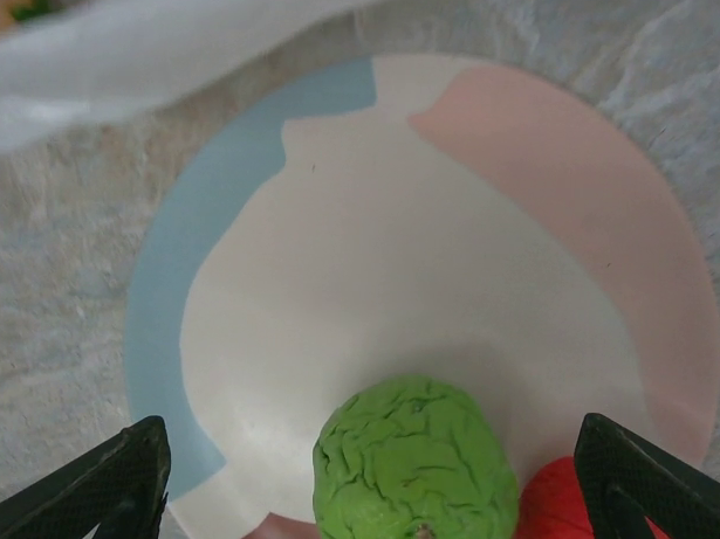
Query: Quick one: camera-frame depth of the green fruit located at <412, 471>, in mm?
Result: Roughly 132 mm
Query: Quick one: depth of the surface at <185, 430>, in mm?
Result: Roughly 207 mm
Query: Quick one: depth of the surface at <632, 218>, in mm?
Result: Roughly 188 mm
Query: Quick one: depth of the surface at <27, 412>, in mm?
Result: Roughly 225 mm
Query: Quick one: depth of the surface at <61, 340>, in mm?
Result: Roughly 225 mm
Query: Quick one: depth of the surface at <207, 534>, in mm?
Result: Roughly 203 mm
